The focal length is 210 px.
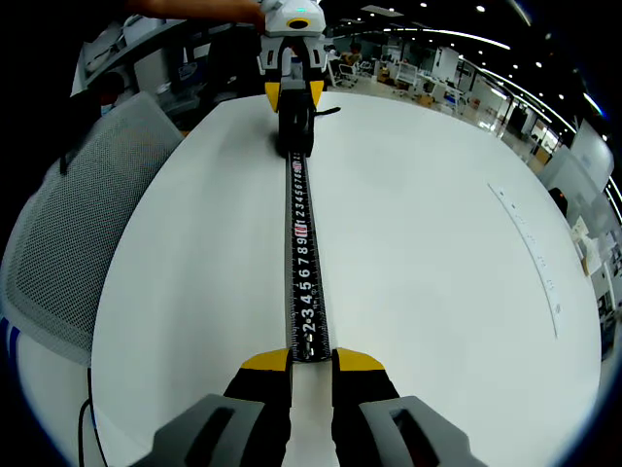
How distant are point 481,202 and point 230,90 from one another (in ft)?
3.85

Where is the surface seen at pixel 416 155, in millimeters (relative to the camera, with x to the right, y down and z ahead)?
(168, -154, 282)

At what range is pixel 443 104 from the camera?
298.3 centimetres

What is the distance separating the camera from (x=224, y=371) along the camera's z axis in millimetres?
115

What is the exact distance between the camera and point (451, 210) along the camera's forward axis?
0.21 meters

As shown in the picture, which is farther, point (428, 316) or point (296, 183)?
point (296, 183)

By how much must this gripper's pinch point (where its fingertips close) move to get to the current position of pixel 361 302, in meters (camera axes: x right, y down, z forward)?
(0.032, -0.022, 0.024)

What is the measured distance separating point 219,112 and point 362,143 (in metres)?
0.38

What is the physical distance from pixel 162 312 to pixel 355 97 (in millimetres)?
635

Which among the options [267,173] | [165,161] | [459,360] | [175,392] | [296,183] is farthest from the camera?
[165,161]

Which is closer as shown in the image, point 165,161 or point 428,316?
point 428,316

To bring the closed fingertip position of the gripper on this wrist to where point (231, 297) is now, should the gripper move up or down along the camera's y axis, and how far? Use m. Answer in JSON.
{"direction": "up", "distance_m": 0.025}

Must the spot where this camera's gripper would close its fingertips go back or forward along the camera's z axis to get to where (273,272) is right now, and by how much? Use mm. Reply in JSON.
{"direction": "forward", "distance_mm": 34}

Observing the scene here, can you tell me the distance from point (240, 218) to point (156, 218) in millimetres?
114

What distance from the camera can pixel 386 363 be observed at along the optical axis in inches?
4.86

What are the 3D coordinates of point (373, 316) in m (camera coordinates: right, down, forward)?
(0.044, 0.050, 0.143)

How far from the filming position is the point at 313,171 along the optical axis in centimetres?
23.4

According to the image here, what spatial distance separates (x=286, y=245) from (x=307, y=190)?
0.223 feet

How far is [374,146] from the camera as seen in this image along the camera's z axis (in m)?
0.28

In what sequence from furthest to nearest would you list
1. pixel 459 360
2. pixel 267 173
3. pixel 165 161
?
pixel 165 161 > pixel 267 173 > pixel 459 360

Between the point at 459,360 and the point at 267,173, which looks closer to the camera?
the point at 459,360

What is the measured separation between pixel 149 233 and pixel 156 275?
0.06 m

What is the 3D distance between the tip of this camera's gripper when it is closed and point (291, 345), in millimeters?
20

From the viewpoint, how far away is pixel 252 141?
0.28 metres

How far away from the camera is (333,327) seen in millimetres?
138

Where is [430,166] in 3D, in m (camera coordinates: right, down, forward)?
(0.181, -0.128, 0.265)

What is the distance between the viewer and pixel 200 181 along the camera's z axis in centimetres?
22.4
